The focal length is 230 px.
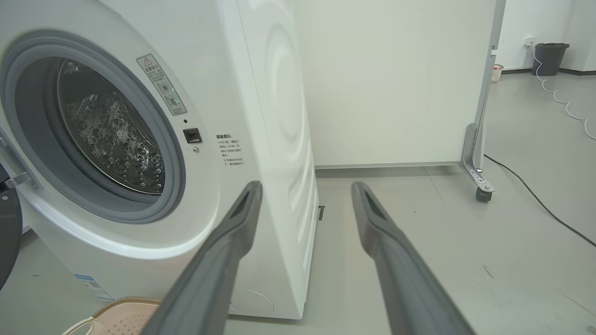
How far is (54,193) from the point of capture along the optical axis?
1.370ft

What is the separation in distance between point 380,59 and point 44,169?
2.854 ft

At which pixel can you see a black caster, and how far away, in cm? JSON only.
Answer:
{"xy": [482, 194], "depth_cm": 73.9}

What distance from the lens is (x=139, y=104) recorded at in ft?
0.964

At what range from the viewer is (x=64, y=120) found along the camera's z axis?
424 millimetres

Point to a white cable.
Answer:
(566, 103)

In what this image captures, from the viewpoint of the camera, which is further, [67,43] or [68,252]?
[68,252]

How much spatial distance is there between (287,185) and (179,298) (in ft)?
1.222

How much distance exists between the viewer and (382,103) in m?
0.799

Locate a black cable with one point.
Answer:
(551, 215)

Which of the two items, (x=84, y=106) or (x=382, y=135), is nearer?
(x=84, y=106)

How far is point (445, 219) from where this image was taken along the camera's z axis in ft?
2.344

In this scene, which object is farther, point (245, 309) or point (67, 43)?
point (245, 309)

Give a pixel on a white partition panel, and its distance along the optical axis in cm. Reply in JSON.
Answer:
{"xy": [396, 83], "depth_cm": 75.7}

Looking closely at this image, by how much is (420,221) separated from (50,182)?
3.013 ft

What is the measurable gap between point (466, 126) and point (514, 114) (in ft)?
3.038

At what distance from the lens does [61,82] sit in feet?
1.298

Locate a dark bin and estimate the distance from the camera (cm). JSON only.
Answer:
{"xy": [551, 58], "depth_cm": 185.4}

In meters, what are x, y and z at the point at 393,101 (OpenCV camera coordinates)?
(0.330, -0.225, 0.788)

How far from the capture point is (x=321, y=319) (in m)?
0.504

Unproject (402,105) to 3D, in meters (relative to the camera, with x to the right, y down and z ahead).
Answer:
(0.363, -0.210, 0.792)

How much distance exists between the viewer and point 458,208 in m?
0.750

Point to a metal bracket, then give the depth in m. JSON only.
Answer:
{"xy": [471, 153], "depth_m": 0.837}
